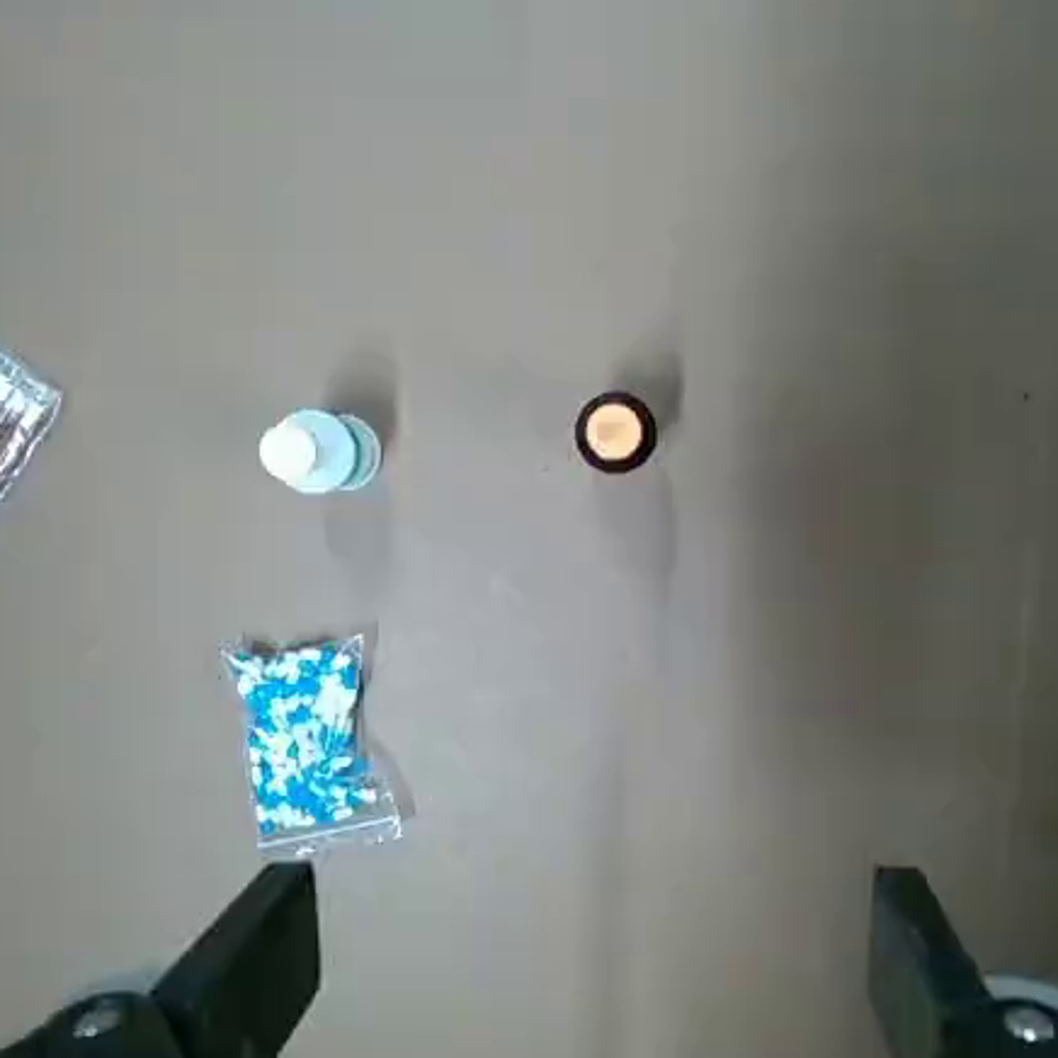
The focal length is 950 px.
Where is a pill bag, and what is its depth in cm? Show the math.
Location: (319, 794)
Edge pixels: (294, 645), (331, 843)
Size in the image = √((331 - 294)² + (843 - 645)²) = 201 px
Actual size ≈ 13.1 cm
Distance = focal length × actual size / size in the image = 950 × 13.1 / 201 = 61.9 cm
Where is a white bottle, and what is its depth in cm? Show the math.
Location: (319, 452)
Edge pixels: (320, 411), (320, 493)
Size in the image = 493 - 411 = 82 px
Actual size ≈ 4.4 cm
Distance = focal length × actual size / size in the image = 950 × 4.4 / 82 = 51.0 cm
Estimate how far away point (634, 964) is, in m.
0.619
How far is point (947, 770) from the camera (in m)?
0.606
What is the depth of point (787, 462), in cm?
58.3
